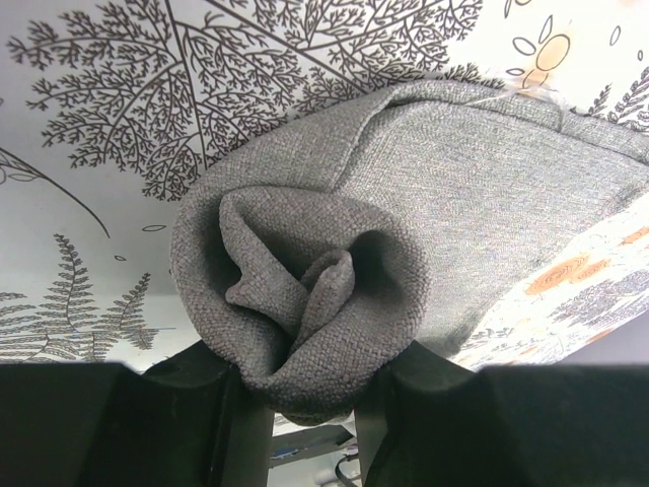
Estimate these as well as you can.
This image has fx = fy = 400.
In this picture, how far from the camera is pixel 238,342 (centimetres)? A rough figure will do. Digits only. 9
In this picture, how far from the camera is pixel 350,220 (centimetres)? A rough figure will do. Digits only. 10
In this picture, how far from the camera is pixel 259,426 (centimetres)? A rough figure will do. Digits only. 9
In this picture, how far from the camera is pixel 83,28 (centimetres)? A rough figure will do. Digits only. 7
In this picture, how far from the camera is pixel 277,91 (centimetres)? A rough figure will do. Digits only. 9
